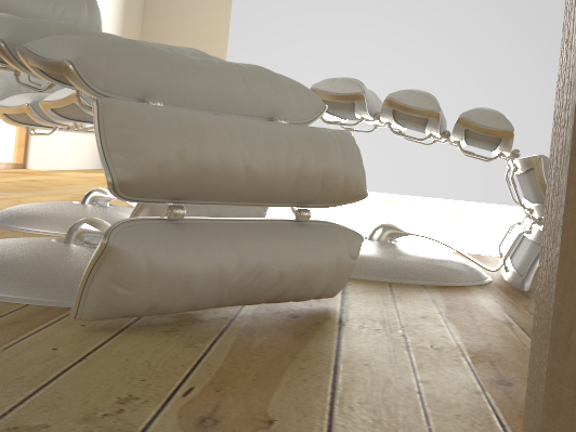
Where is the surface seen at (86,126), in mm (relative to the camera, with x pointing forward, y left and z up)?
(2471, 516, 231)

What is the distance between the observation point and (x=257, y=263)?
55.5 inches

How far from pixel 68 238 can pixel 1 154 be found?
4266mm

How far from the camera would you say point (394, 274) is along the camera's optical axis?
2.07m

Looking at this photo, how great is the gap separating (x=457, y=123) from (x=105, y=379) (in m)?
1.18

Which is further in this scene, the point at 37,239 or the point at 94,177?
the point at 94,177

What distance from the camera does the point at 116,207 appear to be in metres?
2.59

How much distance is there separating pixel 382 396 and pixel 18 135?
5.23m

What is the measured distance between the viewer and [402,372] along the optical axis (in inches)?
46.4

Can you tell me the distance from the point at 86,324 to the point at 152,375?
0.28 meters

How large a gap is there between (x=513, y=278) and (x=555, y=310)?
1703 millimetres

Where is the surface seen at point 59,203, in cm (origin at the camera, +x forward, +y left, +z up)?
(258, 60, 4)

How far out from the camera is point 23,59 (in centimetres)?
134

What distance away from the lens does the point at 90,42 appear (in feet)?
4.31

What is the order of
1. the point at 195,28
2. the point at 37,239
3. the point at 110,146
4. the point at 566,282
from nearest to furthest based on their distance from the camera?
1. the point at 566,282
2. the point at 110,146
3. the point at 37,239
4. the point at 195,28

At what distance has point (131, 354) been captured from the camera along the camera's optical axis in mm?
1148

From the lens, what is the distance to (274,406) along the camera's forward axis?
973mm

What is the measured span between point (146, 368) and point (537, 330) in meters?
0.75

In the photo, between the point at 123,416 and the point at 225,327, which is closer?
the point at 123,416

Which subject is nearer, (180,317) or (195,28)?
(180,317)

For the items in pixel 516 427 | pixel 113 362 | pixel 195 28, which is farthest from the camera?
pixel 195 28

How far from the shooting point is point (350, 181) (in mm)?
1569

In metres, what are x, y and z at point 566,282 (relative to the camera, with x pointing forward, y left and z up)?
(0.36, -0.11, -0.03)
